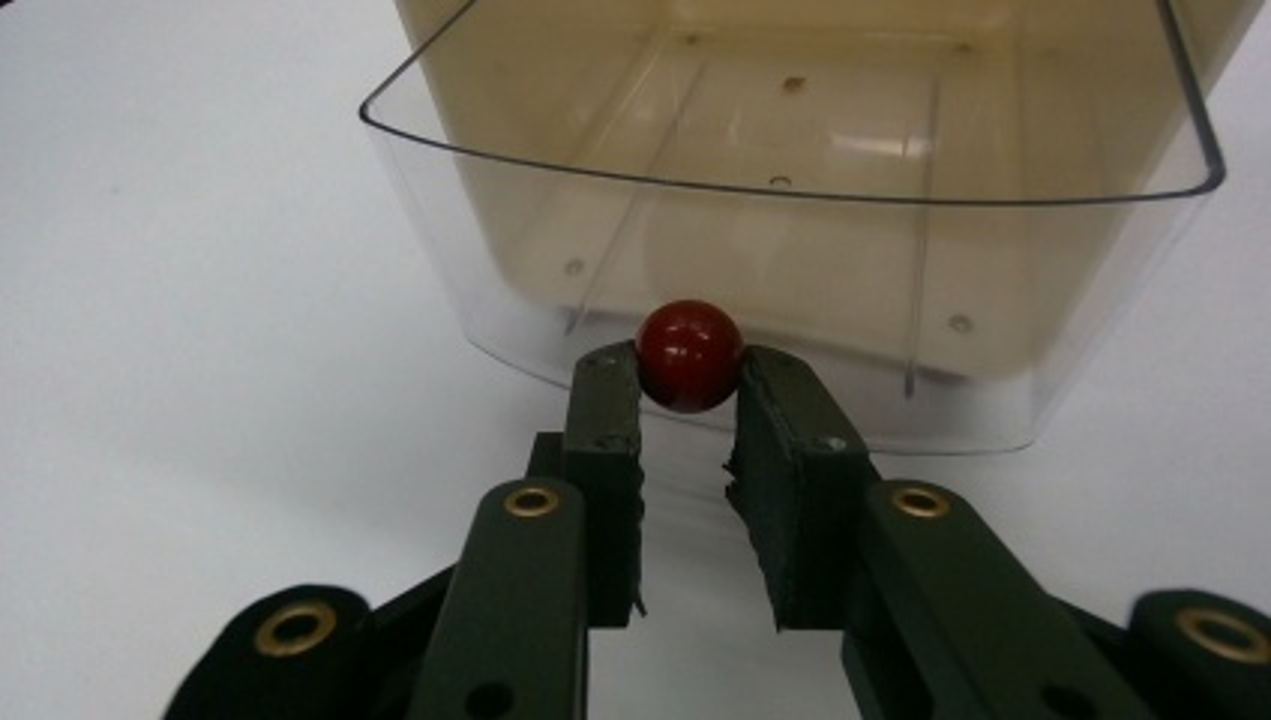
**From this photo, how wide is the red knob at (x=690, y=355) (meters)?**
About 0.016 meters, judging by the image.

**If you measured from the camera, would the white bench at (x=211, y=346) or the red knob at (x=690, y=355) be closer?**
The nearer one is the red knob.

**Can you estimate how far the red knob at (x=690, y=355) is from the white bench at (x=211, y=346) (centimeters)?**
About 17.7 centimeters.

